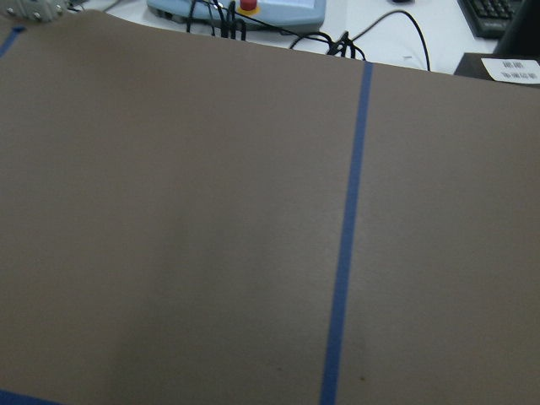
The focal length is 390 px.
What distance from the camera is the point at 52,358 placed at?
25.4 centimetres

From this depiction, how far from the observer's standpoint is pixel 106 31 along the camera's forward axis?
45.7 centimetres

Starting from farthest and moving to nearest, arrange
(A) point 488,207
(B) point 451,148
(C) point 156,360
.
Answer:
(B) point 451,148, (A) point 488,207, (C) point 156,360

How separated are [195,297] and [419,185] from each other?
21.7 centimetres

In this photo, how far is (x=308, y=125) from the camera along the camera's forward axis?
38.6 centimetres

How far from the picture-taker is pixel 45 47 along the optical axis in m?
0.436

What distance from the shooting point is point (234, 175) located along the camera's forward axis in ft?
1.138

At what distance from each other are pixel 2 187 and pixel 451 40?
2.252 ft

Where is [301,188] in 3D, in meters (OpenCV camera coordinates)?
(0.027, -0.011, 0.342)

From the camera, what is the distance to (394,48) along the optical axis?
2.120ft

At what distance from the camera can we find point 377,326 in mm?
276

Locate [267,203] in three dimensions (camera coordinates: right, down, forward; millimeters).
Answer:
(-3, 2, 331)

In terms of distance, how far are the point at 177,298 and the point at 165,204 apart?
83 mm

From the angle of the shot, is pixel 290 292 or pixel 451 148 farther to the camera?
pixel 451 148

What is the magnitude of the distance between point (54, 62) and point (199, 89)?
0.540 ft

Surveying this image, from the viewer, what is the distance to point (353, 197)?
339mm

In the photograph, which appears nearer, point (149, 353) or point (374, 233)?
point (149, 353)

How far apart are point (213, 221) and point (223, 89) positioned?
161 mm

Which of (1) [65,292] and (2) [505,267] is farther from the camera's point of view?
(2) [505,267]

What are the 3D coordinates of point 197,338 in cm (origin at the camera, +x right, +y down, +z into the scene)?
(-5.0, 9.4, 26.6)

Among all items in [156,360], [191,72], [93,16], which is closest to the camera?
[156,360]

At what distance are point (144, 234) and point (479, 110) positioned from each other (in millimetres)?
357

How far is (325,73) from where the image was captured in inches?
17.04
